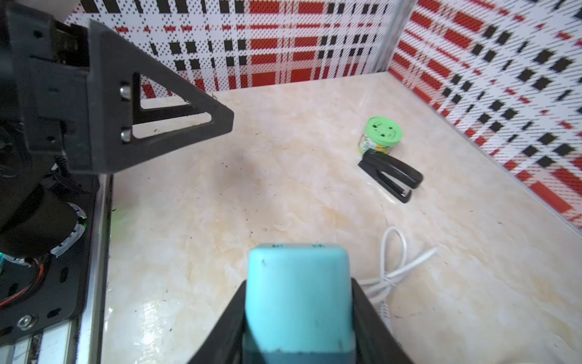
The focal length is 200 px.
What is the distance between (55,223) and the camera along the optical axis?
212mm

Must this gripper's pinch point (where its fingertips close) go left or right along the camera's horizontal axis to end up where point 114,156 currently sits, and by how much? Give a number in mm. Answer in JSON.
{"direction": "left", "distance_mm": 96}

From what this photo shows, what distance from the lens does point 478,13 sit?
45.3 cm

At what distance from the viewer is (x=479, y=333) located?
25.1cm

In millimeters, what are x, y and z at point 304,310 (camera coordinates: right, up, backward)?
(3, -44, -73)

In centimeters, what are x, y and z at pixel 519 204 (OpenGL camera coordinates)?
(42.8, -4.9, -38.8)

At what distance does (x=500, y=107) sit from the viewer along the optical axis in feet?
1.526

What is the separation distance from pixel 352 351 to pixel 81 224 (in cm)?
33.0

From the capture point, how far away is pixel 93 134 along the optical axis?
0.101 m

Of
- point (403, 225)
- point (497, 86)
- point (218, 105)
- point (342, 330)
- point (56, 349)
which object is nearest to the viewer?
point (342, 330)

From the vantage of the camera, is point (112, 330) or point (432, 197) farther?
point (432, 197)

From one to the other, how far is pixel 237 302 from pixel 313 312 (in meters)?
0.029

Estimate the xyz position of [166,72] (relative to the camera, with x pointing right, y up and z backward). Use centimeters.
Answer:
(-7.2, 5.5, -11.4)

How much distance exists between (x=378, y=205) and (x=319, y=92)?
12.46 inches

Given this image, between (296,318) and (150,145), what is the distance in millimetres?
119

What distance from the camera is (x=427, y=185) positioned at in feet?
1.265

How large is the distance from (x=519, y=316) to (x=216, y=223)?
16.70 inches

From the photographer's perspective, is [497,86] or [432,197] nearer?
[432,197]

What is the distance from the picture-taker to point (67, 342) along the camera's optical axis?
0.197 metres

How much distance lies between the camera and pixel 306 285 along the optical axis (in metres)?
0.075

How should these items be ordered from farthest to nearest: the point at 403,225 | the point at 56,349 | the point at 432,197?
the point at 432,197
the point at 403,225
the point at 56,349

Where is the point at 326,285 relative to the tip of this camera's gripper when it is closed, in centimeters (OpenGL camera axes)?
(1.3, 1.3, 1.9)

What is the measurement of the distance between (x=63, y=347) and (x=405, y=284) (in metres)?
0.380

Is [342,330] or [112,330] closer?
[342,330]

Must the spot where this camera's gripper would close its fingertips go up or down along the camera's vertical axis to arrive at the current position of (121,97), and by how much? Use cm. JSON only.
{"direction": "up", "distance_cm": 8.9}

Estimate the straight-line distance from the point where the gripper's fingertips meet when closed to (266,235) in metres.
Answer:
0.199

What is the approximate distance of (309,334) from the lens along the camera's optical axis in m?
0.071
